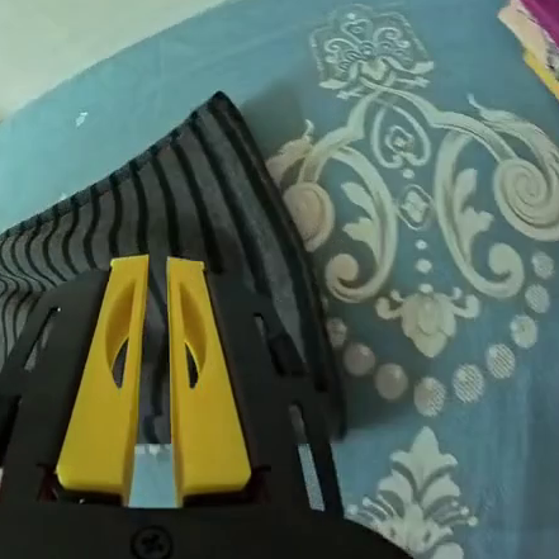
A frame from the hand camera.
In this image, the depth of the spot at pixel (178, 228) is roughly 305 millimetres.
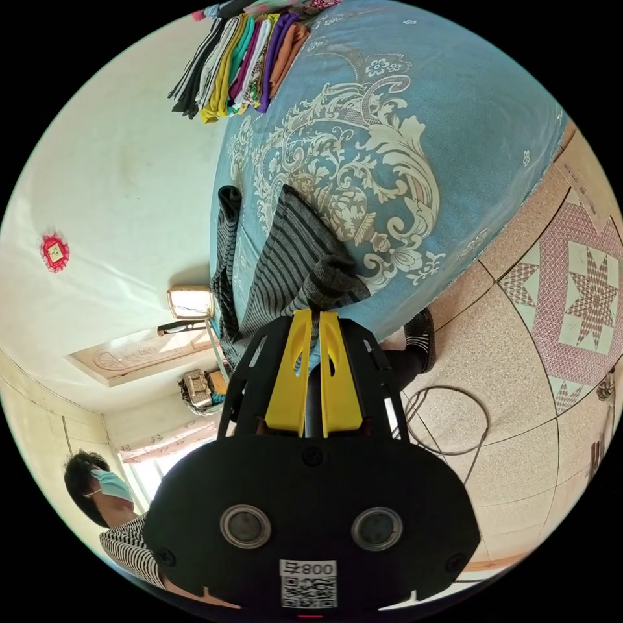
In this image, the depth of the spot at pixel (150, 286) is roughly 1063 millimetres.
